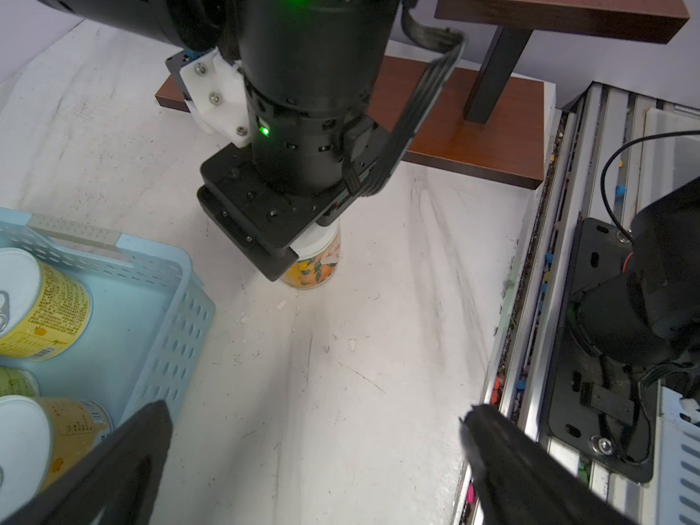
Question: The light-blue basket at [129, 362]: still ahead of the fingertips after they advance 8 cm in the direction they face? Answer yes or no.
Answer: yes

Question: How far must the jaws travel forward to reach the level of the yellow can at [10, 309]? Round it.
Answer: 13 cm

Question: Sideways move to line up with the light-blue basket, please. Round it.
Answer: left 17 cm

Question: Could you tell me how far to the left or right the yellow can at [10, 309] is from the fingers? Round it.
Answer: left 24 cm

